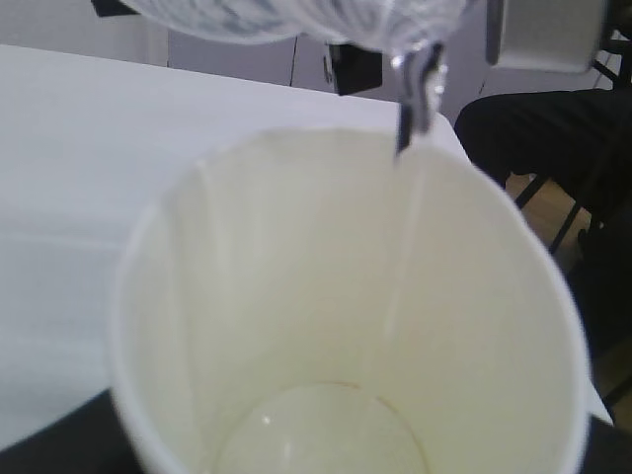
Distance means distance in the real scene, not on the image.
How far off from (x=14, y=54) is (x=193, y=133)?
8.11 inches

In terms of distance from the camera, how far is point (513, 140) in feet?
3.48

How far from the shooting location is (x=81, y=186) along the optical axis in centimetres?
30.2

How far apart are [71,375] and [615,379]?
3.831 ft

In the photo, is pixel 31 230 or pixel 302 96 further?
pixel 302 96

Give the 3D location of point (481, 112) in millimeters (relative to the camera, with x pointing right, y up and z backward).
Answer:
(367, 242, -1084)

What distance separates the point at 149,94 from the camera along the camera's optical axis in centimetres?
42.3

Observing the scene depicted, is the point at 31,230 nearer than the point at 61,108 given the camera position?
Yes

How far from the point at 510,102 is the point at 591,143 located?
18.4 cm

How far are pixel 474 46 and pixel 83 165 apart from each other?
5.407 feet

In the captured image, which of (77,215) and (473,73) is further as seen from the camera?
(473,73)

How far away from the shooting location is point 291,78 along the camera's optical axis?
1561 millimetres

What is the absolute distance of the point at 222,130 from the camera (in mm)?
392

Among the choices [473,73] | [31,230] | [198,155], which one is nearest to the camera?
[31,230]

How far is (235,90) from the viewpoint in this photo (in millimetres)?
460

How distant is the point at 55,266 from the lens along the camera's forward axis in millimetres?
245

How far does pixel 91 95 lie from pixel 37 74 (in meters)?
0.06

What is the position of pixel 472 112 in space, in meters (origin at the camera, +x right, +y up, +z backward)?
(0.351, 0.244, -1.097)

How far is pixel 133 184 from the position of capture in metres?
0.31

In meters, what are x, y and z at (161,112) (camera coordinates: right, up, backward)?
(-0.127, 0.090, -0.401)

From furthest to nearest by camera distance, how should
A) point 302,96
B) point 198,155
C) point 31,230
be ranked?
point 302,96 > point 198,155 > point 31,230

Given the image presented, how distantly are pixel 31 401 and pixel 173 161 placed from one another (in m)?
0.19

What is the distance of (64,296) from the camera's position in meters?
0.23
